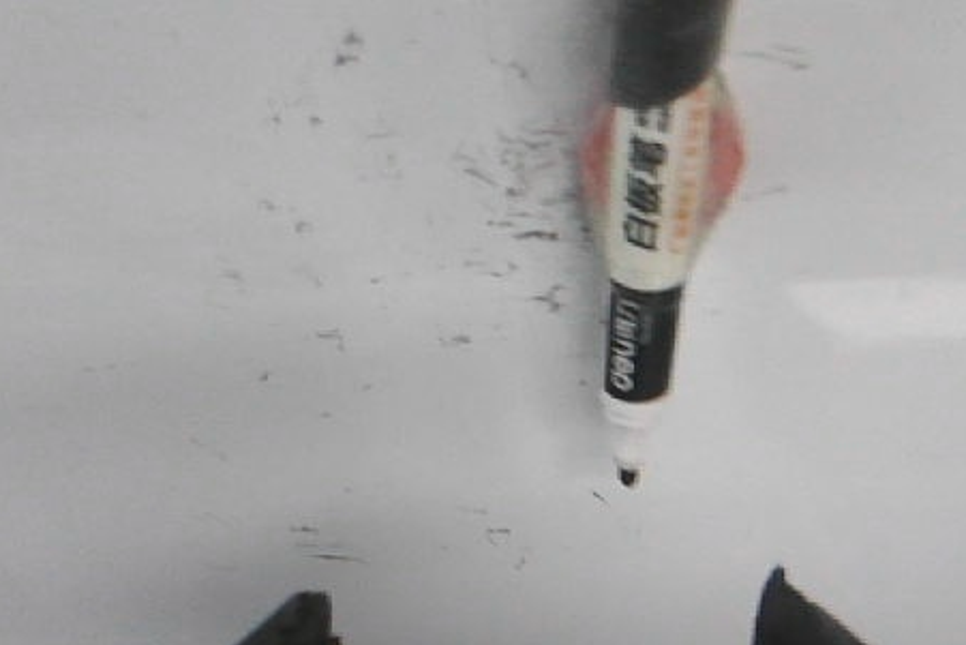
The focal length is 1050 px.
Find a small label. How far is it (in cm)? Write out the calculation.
Location: (641, 333)
Opposite edges: (610, 340), (674, 346)
Size in pixels = √((674 - 610)² + (346 - 340)²) = 64 px
Actual size ≈ 1.2 cm
Distance = focal length × actual size / size in pixels = 1050 × 1.2 / 64 = 19.7 cm
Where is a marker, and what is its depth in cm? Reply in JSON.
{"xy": [660, 155], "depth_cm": 17.0}
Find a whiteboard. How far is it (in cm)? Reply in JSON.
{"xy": [238, 275], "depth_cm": 22.3}
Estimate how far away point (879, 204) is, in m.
0.206
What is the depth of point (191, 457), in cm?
26.2
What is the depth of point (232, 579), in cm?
29.3
